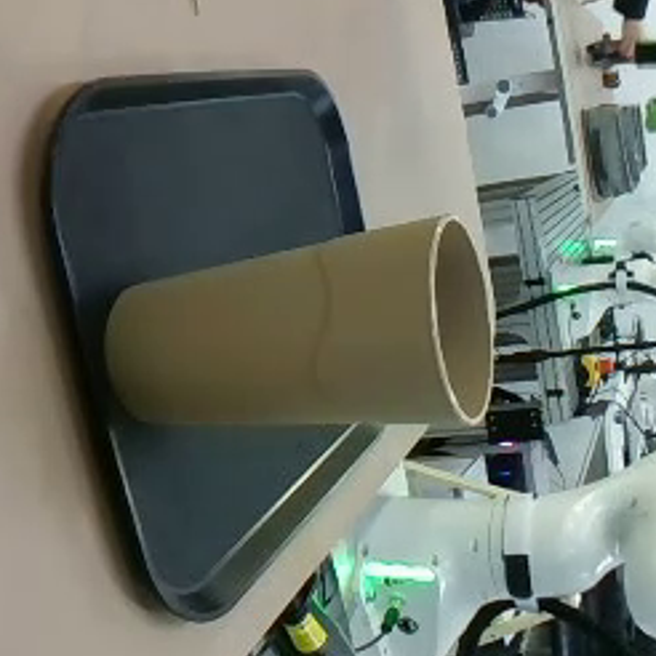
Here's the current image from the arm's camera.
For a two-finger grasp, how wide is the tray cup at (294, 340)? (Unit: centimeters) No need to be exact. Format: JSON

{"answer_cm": 7}

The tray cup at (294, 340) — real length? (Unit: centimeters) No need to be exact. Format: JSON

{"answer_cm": 17}

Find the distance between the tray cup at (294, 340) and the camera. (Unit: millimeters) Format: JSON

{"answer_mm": 377}

